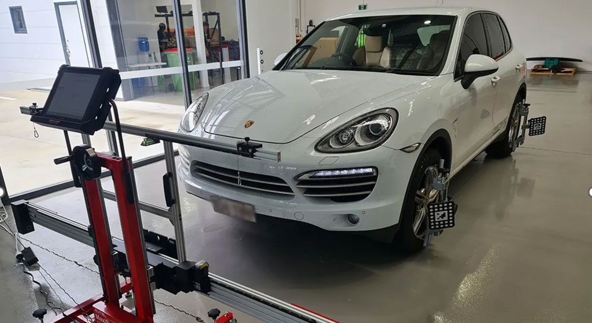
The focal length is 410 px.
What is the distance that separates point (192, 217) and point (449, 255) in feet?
5.93

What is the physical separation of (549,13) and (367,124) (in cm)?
1133

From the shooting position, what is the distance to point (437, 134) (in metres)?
2.28

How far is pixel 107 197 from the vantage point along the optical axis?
206 centimetres

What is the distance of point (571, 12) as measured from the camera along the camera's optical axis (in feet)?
34.3

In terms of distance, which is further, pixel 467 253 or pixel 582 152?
pixel 582 152

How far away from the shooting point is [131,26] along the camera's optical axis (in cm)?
509

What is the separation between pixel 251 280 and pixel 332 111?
102cm

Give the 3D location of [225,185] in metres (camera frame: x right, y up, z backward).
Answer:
(-0.38, -0.13, -2.22)

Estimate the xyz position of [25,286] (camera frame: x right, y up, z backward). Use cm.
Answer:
(-152, -70, -230)

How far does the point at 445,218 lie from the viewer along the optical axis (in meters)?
2.26

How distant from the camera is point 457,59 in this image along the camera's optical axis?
8.75ft

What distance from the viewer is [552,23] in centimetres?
1075

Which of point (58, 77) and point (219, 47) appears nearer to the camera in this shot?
point (58, 77)

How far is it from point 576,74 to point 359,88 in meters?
10.4

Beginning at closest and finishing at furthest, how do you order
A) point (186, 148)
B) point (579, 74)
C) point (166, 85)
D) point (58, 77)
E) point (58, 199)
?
point (58, 77)
point (186, 148)
point (58, 199)
point (166, 85)
point (579, 74)

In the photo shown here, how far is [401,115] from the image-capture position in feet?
6.82

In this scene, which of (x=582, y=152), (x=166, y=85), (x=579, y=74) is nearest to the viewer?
(x=582, y=152)

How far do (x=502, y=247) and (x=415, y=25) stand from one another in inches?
62.7

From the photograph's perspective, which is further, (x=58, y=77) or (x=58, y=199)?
(x=58, y=199)

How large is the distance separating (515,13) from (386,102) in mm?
11156

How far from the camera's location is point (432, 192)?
241 cm

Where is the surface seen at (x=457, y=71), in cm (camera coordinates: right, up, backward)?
(105, 58, -265)
